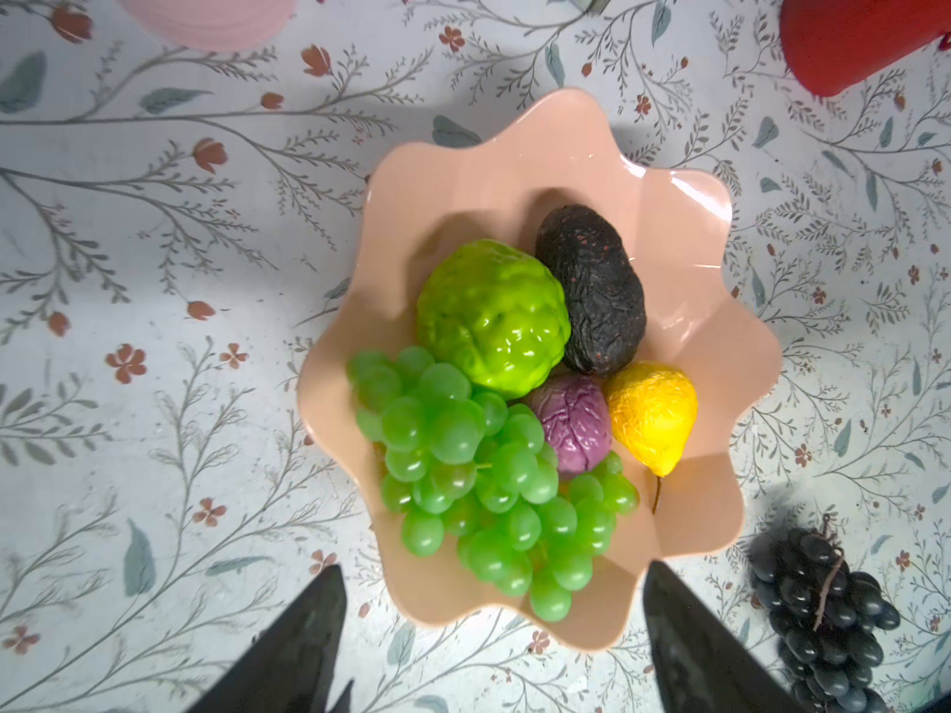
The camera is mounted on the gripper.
For the TCP to aim directly at the peach-pink fruit bowl at 446,196, the required in-plane correction is 2.0 cm to the left and 6.5 cm up.
From the hand camera's perspective, the dark avocado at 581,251 is offset from the gripper centerline by 4.2 cm up.
In the eye-in-hand camera, the up/down gap between the gripper's aim and the bumpy lime-green ball at 494,325 is 2.3 cm up.
The distance between the lens and the dark avocado is 20.0 cm.
The side-to-side move that centers the gripper on the yellow fruit at 652,399 is 8.7 cm to the right.
With respect to the gripper tips, the lateral displacement of the bumpy lime-green ball at 494,325 is 0.3 cm to the right.
Measured at the fingertips, my distance to the purple ball at 569,404 is 11.9 cm.
